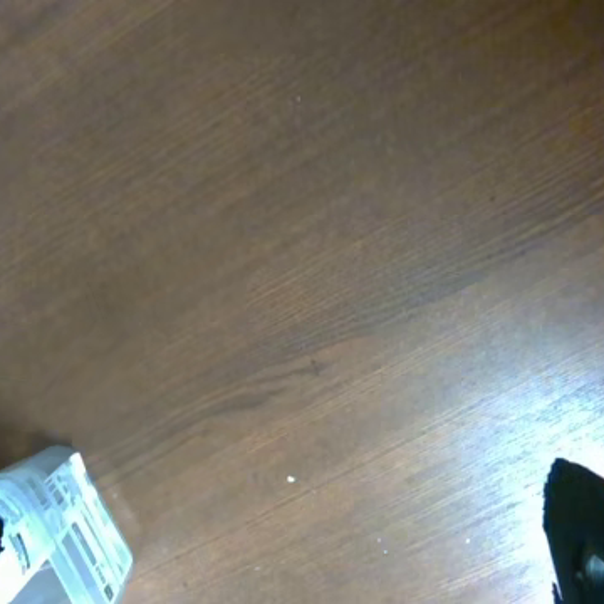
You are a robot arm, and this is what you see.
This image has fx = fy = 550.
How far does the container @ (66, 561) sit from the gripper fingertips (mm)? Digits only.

274

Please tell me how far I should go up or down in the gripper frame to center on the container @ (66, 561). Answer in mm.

down 201

